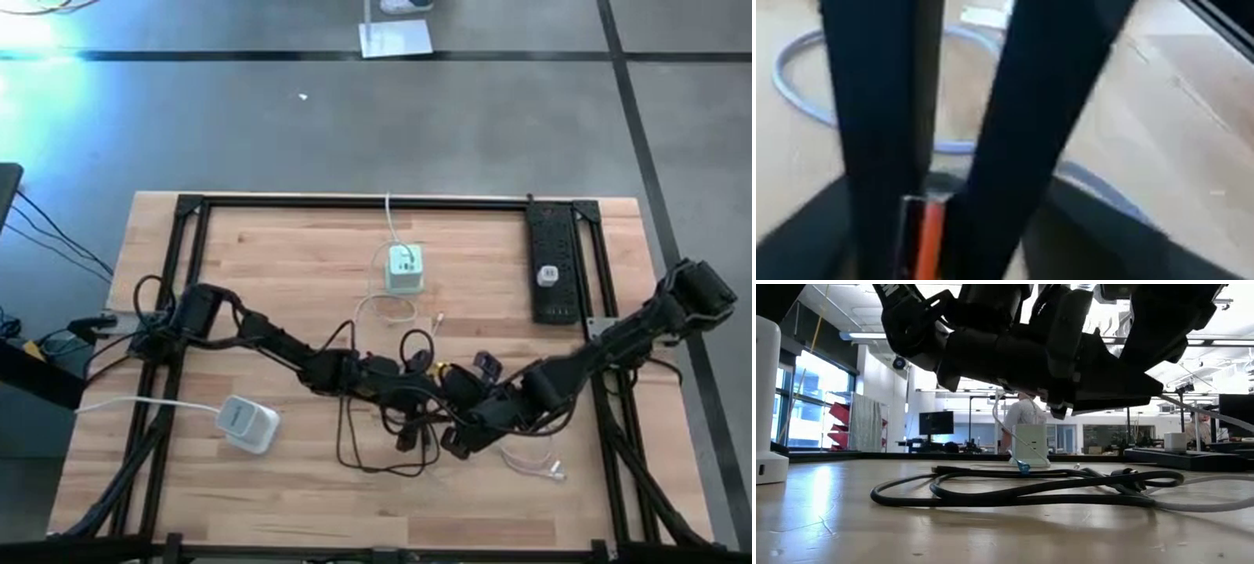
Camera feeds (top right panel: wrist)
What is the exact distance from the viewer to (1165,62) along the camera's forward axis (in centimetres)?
33.6

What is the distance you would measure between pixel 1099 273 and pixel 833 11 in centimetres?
4.6

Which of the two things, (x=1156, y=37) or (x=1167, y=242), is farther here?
(x=1156, y=37)

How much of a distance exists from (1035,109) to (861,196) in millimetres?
22

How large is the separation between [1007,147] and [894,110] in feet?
0.042

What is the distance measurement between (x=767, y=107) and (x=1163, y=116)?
0.599 feet

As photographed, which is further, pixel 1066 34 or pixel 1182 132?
pixel 1182 132

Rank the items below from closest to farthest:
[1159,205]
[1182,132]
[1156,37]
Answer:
[1159,205]
[1182,132]
[1156,37]

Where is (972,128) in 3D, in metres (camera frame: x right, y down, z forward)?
(-0.015, -0.005, 0.260)

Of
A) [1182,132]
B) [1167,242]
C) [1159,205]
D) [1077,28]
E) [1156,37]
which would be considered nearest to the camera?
[1077,28]

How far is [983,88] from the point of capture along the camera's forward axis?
284 mm

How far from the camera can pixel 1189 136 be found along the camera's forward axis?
0.288m

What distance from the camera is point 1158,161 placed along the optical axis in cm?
26.9

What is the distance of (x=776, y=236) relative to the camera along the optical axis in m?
0.071

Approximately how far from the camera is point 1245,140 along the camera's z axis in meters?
0.296

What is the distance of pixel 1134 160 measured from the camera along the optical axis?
26.7cm

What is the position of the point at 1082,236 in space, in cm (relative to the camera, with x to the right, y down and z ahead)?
(1.0, 1.2, 8.2)

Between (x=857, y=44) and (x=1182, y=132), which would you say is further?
(x=1182, y=132)

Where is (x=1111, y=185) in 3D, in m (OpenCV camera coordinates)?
(0.041, 0.018, 0.251)

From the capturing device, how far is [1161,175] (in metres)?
0.263

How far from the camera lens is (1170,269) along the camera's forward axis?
7.3cm
